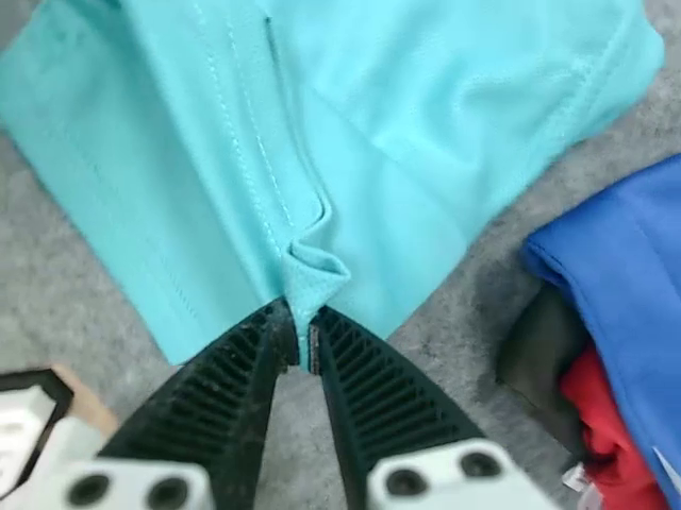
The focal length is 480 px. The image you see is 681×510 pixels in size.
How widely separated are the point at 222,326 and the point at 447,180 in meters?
0.099

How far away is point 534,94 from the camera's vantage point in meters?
0.171

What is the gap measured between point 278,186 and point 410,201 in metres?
0.047

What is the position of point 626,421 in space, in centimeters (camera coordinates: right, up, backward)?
(9.9, -5.9, -16.4)

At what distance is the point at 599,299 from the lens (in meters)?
0.162

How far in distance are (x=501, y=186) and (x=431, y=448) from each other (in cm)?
12.0

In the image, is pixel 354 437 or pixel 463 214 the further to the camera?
pixel 463 214

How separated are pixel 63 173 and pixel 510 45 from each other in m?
0.157

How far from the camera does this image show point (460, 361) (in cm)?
21.4

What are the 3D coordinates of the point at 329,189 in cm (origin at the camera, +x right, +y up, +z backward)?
(-0.2, 2.0, -16.6)

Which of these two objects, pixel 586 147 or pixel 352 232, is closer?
pixel 352 232

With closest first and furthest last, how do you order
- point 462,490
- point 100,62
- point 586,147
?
1. point 462,490
2. point 100,62
3. point 586,147

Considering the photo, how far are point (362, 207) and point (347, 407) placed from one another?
87 millimetres

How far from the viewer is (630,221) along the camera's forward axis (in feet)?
0.576

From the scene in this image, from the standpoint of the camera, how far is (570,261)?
0.537 ft

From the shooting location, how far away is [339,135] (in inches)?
6.57

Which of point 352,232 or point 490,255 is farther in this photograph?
point 490,255

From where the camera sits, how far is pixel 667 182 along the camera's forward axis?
0.603ft

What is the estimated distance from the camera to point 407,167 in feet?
0.559

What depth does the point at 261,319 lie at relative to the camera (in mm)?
125

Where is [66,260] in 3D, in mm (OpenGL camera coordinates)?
(-91, -4, -165)

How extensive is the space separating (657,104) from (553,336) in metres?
0.110

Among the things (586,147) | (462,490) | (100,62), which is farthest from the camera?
(586,147)
